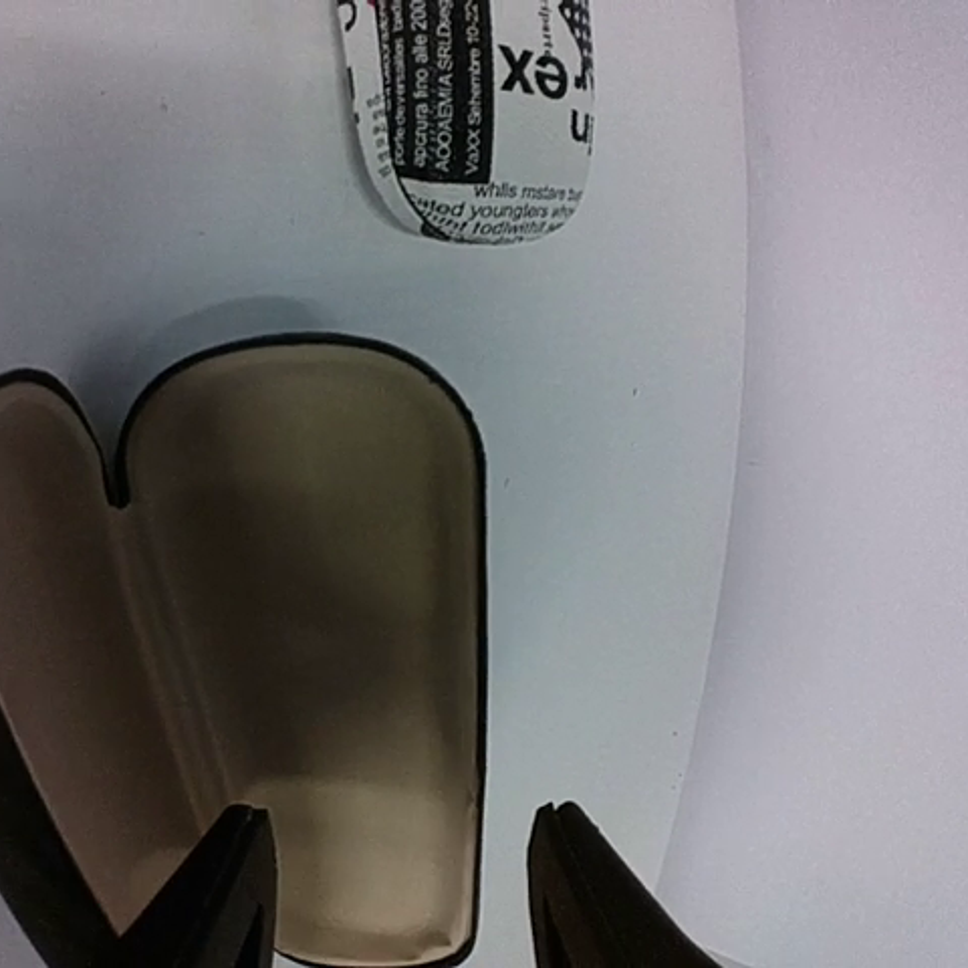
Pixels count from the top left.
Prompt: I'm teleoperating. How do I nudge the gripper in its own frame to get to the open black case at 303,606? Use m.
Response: left 0.017 m, then up 0.016 m, then forward 0.037 m

